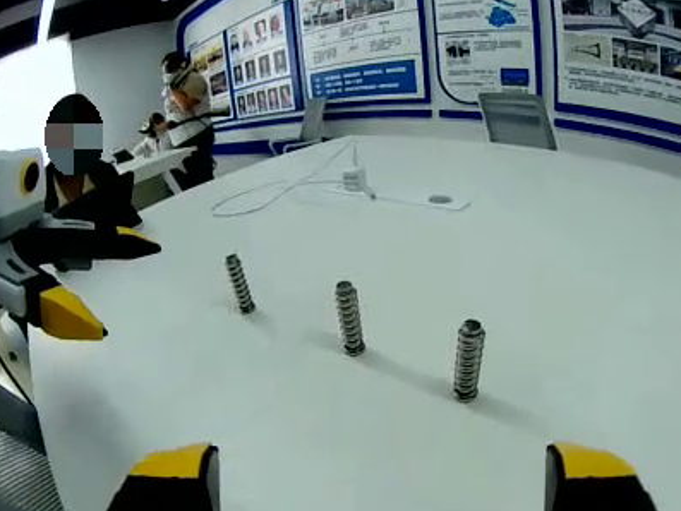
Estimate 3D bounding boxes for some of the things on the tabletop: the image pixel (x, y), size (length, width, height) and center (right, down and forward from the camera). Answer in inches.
- metal spring: [469, 343], [0.6, 0.3, 2.2], [3.0, 2.6, 7.9] in

